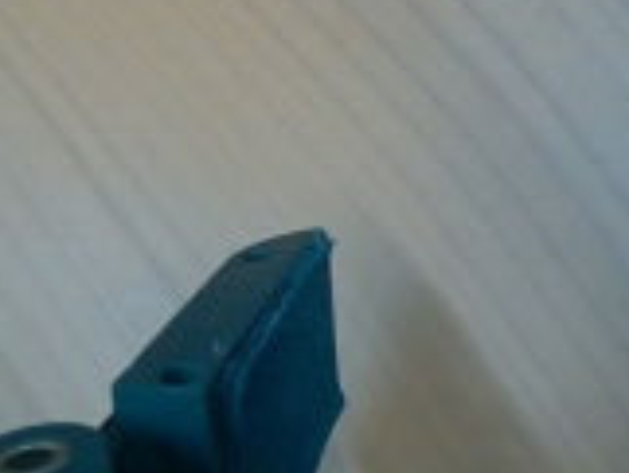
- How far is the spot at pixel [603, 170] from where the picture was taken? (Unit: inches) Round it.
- 5 in
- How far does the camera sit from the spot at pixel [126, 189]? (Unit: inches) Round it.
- 5 in
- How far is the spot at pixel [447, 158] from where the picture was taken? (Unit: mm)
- 123 mm
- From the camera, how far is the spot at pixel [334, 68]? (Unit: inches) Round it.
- 5 in
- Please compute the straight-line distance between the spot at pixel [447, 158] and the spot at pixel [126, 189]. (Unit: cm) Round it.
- 5 cm
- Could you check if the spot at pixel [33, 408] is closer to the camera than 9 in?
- Yes
